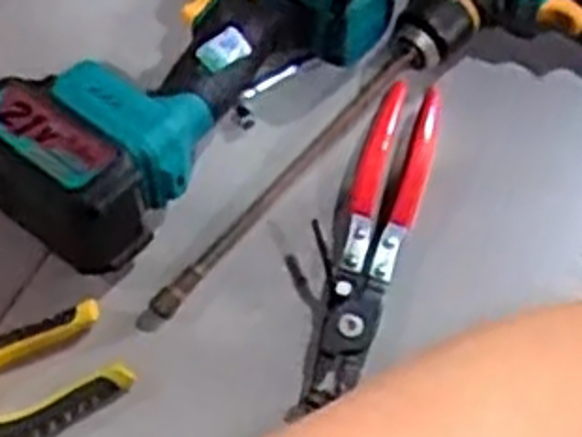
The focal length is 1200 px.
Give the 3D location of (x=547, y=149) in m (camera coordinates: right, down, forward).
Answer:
(0.144, -0.039, 0.690)

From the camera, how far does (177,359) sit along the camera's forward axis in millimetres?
639

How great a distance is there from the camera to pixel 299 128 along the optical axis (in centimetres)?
68.6

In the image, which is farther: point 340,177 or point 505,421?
point 340,177

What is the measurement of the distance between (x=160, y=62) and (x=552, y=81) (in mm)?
219

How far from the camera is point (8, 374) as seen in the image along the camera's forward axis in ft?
2.066

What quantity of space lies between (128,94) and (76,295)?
0.117 metres

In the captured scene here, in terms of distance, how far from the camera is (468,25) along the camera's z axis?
25.23 inches

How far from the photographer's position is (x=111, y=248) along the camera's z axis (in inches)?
24.32

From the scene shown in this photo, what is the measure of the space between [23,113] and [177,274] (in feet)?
0.399

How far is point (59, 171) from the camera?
0.583 meters

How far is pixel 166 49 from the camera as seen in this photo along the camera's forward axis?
683 mm

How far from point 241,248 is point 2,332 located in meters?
0.135

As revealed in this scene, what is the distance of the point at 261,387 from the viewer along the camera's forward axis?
0.642 meters

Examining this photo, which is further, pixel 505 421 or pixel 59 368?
pixel 59 368

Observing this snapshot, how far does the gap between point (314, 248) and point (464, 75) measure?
0.124 metres

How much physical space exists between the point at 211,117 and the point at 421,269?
0.140 meters

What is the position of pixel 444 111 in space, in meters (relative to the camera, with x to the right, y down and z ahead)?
(0.084, -0.059, 0.668)

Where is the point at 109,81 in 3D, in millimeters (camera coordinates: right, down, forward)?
(-93, -70, 609)

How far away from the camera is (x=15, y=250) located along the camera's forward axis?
0.636 meters
